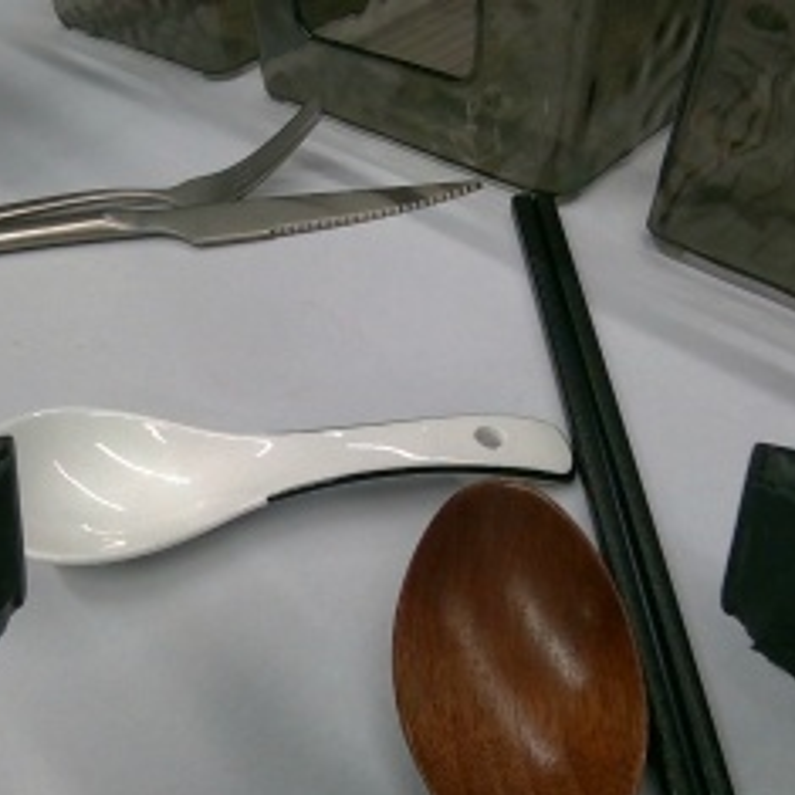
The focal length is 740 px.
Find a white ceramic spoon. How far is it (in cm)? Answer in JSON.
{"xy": [137, 482], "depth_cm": 16.5}
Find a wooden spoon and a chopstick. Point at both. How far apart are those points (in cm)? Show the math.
Wooden spoon: at (515, 651), depth ≈ 13.1 cm
Chopstick: at (685, 729), depth ≈ 12.4 cm
Difference across the image ≈ 2.9 cm
Depth difference = 13.1 − 12.4 = 0.7 cm
Distance = √(difference across the image² + depth difference²) = √(2.9² + 0.7²) = 3.0 cm
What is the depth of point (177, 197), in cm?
26.3
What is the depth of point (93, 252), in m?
0.252
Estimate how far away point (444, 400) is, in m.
0.184
